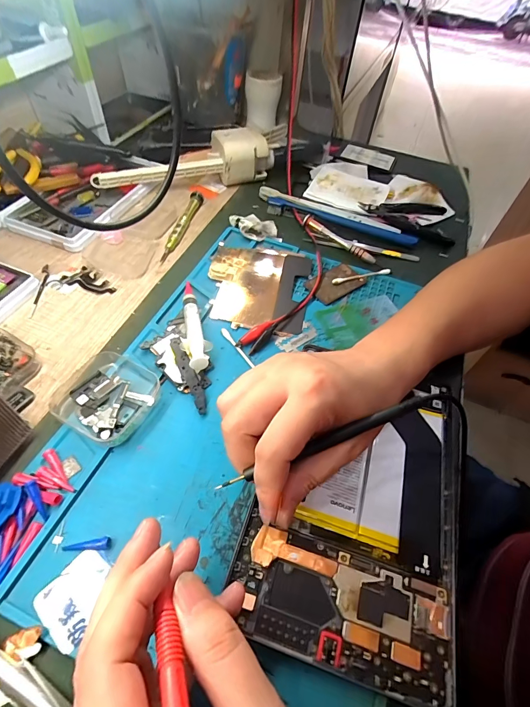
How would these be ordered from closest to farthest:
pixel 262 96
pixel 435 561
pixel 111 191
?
pixel 435 561, pixel 111 191, pixel 262 96

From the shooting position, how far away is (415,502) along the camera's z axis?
23.8 cm

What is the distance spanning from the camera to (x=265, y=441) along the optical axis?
0.189 meters

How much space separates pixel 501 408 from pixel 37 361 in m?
1.269

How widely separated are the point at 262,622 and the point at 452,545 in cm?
12.5

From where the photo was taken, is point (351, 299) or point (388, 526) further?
point (351, 299)

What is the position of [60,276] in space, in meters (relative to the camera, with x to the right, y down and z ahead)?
(-0.205, -0.078, 0.354)

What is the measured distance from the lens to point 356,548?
0.219 meters

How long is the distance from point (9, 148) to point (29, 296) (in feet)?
0.731

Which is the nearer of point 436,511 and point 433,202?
point 436,511

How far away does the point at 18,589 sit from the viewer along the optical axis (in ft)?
0.648

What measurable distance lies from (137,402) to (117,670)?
0.551ft

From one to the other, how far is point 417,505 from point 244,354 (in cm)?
17.1

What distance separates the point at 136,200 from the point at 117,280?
135 mm

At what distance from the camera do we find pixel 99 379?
0.900 ft

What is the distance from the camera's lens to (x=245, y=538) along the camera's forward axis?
0.217 meters

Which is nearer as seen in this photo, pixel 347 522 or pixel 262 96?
pixel 347 522

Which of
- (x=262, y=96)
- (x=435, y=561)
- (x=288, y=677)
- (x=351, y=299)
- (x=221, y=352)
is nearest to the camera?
(x=288, y=677)

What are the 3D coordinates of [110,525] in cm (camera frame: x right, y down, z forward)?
(-9.7, 10.7, 22.0)

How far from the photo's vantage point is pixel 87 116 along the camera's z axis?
0.452 meters

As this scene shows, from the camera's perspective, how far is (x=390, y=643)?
0.626ft

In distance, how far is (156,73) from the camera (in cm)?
56.7

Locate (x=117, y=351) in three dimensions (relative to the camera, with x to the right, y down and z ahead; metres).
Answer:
(-0.128, -0.002, 0.305)
